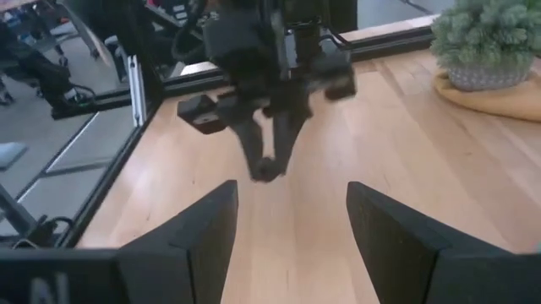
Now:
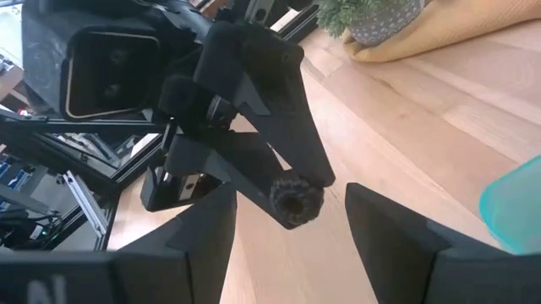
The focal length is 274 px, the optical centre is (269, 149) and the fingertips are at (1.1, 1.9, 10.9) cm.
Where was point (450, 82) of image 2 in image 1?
[520, 148]
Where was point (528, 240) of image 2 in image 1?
out of view
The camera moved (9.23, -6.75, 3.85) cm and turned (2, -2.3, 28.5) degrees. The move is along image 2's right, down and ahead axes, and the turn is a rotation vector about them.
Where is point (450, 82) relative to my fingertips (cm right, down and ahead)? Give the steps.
In image 1: (520, 148)
Lens distortion: small
Without the rotation = (520, 148) rotated by (-2, 2.3, -28.5) degrees = (509, 31)
Disparity in x = 509 − 450 = 59 px
Pixels from centre = 509 − 269 = 240 px
Depth = (focal length × move right − pixels from centre × move ahead) / disparity = (274 × 9.23 − 240 × 3.85) / 59 = (2529.02 − 924) / 59 = 1605.02 / 59 = 27.2 cm
Right of the camera ≈ 18.3 cm
Down from the camera ≈ -6.8 cm
Offset = (right, down, depth) − fingertips = (18.3, -6.8, 27.2) − (1.1, 1.9, 10.9) = (17.2, -8.7, 16.3) cm
Between the fingers? no
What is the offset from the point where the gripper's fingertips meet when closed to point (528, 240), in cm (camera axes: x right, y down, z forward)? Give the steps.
In image 1: out of view, so can't triangulate
Depth by eye ≈ 12.9 cm
Right of the camera ≈ 12.4 cm
Down from the camera ≈ 4.3 cm
Offset = (right, down, depth) − fingertips = (12.4, 4.3, 12.9) − (1.1, 1.9, 10.9) = (11.3, 2.4, 2.0) cm
Between the fingers? no
